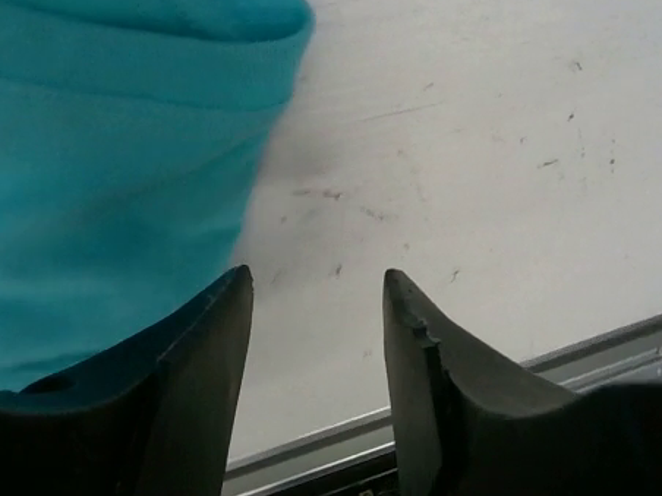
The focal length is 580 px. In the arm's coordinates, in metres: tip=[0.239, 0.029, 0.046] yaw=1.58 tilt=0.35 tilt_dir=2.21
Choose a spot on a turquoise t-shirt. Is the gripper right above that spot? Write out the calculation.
Turquoise t-shirt: at (47, 149)
Where the gripper would land: (288, 204)
Gap right in the picture ≈ -0.059 m
Gap up in the picture ≈ 0.034 m
Picture right, in the arm's axes = (cos(yaw), sin(yaw)) = (cos(1.58), sin(1.58)) = (-0.009, 1.000)
Picture up, in the arm's axes = (-sin(yaw), cos(yaw)) = (-1.000, -0.009)
Move = gap right × picture right + gap up × picture up = -0.059 × (-0.009, 1.000) + 0.034 × (-1.000, -0.009) = (-0.033, -0.059) m
Target = tip + move = (0.239, 0.029) + (-0.033, -0.059) = (0.206, -0.030) m
Length of the move = √((-0.033)² + (-0.059)²) = 0.068 m
Lined up (within 0.02 m)? 0.068 ≥ 0.02, so no
